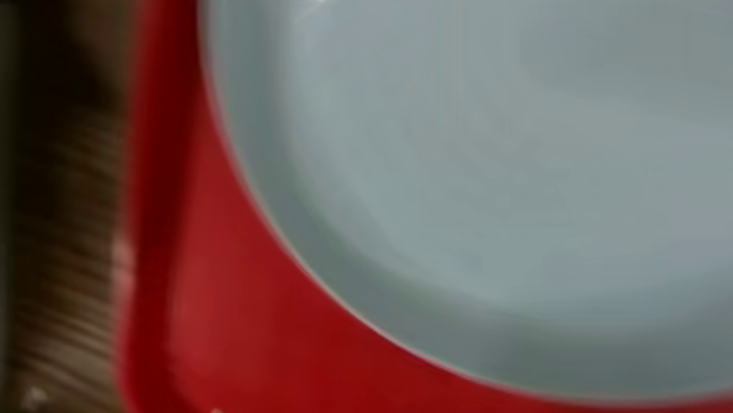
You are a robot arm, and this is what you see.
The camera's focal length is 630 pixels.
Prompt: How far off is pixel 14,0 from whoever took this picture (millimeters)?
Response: 192 mm.

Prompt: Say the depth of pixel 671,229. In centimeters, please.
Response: 17.5 cm.

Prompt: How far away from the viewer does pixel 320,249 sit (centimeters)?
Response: 19.1 cm.

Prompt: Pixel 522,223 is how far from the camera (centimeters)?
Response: 18.2 cm.

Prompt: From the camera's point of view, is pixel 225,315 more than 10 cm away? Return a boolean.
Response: True

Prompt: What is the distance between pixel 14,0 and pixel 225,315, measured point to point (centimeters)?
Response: 12.4 cm.

